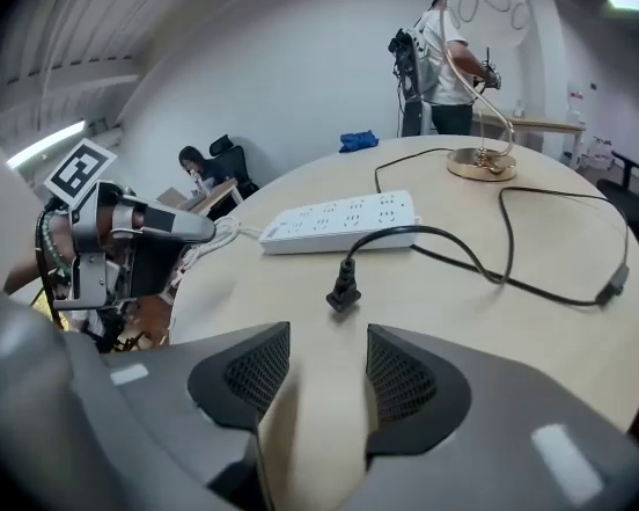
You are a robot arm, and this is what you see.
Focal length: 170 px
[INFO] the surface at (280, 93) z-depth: 1.247 m
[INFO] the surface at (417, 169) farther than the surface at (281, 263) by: 0.090 m
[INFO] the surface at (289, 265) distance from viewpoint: 0.228 m
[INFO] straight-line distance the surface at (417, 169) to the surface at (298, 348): 0.402 m
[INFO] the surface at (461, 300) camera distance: 0.119 m
